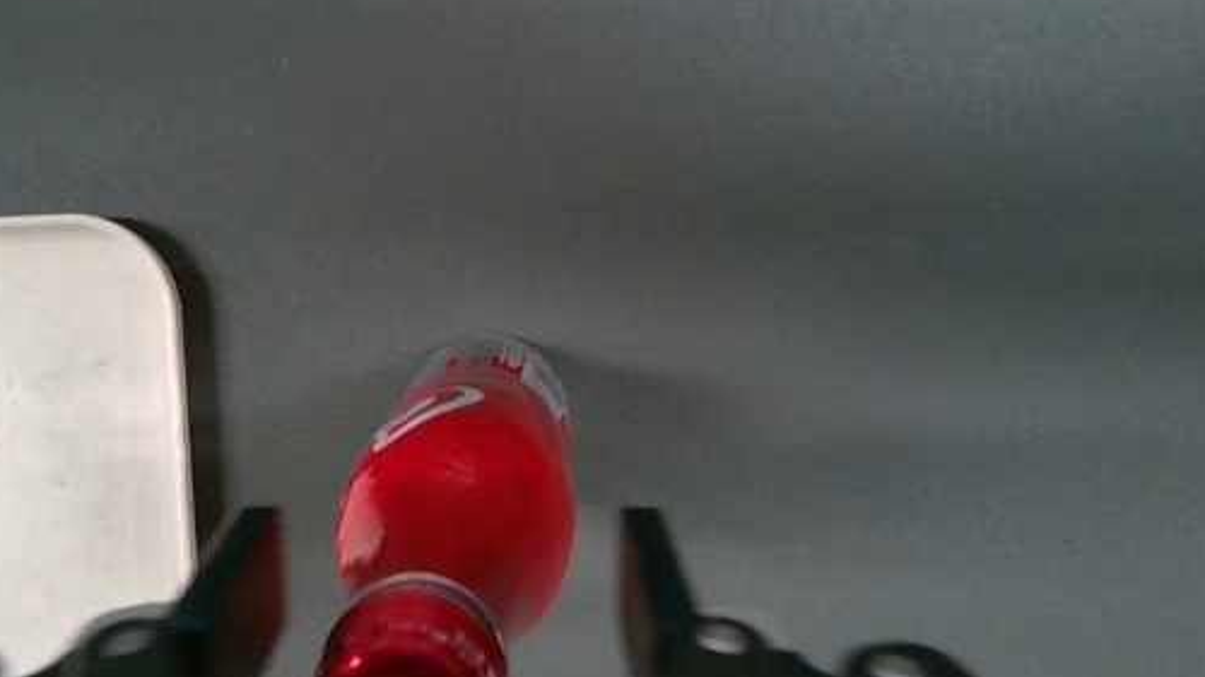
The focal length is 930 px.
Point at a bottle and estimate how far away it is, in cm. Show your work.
Position in the image: (454, 531)
Opposite edges: (338, 558), (555, 592)
Size in the image = √((555 − 338)² + (592 − 558)²) = 220 px
True size ≈ 4.1 cm
Distance = focal length × true size ÷ size in the image = 930 × 4.1 ÷ 220 = 17.3 cm
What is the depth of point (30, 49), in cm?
30.4
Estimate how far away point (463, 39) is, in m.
0.300
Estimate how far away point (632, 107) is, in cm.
29.9
